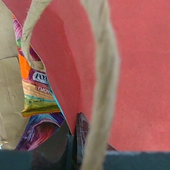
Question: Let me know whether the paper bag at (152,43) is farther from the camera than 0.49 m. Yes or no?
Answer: No.

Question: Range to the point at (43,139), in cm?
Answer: 25.2

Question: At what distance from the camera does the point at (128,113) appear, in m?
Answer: 0.273

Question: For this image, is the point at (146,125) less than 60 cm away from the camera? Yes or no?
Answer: Yes.

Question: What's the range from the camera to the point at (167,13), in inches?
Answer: 11.2

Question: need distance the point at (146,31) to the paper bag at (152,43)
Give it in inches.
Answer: 0.8

